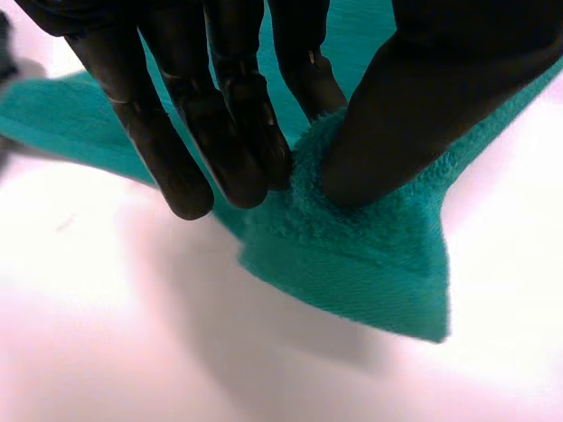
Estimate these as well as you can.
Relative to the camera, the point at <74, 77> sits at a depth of 307mm.
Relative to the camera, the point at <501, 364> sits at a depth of 167mm.
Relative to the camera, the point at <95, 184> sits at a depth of 246mm.
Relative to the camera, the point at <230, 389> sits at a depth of 176mm.
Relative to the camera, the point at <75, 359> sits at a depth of 188mm.
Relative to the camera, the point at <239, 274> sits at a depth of 202mm.
